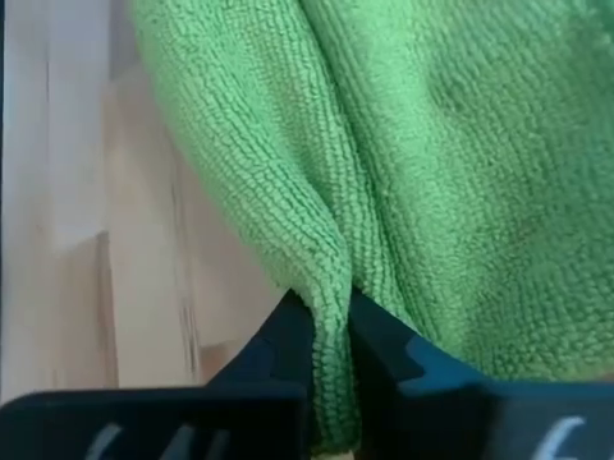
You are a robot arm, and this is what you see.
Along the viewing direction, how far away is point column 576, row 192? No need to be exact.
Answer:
From the look of it, point column 576, row 192 is 4 inches from the camera.
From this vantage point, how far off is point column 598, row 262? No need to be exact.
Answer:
The camera depth at point column 598, row 262 is 4 inches.
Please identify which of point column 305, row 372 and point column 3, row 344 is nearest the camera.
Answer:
From the camera's viewpoint, the closer of point column 305, row 372 and point column 3, row 344 is point column 305, row 372.
